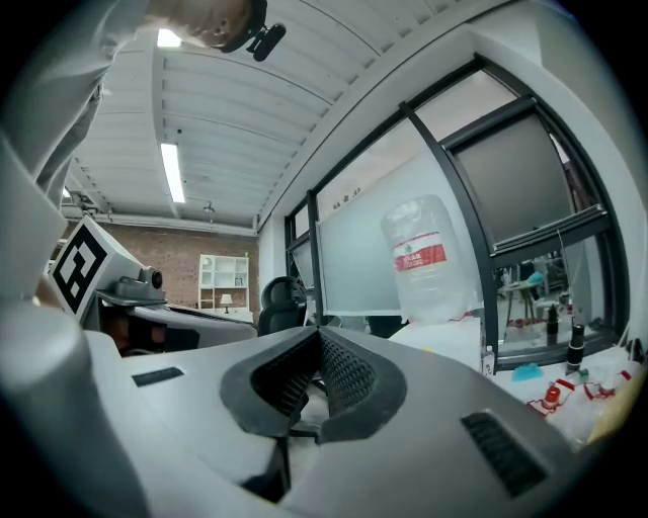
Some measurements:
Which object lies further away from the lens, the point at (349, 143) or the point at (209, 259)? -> The point at (209, 259)
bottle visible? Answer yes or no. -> Yes
